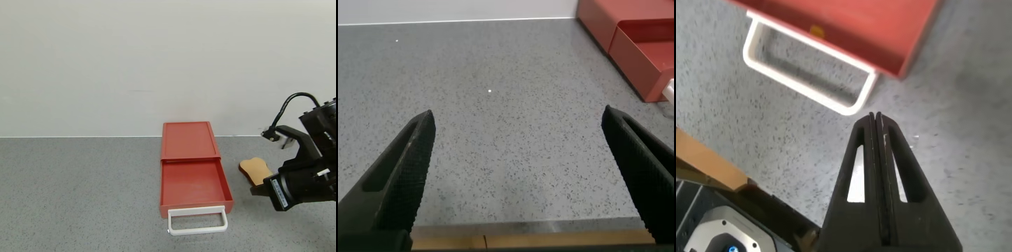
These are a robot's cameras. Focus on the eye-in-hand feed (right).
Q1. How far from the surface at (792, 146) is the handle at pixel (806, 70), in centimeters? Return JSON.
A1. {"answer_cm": 9.4}

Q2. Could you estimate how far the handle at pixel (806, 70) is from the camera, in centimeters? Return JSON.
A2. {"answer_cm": 30.7}

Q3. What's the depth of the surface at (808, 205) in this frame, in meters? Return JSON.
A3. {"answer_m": 0.317}

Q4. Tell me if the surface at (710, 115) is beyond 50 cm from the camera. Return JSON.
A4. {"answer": false}

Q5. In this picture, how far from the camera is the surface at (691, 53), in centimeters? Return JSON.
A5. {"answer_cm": 35.1}

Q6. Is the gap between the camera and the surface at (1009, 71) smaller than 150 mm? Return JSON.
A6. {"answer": false}

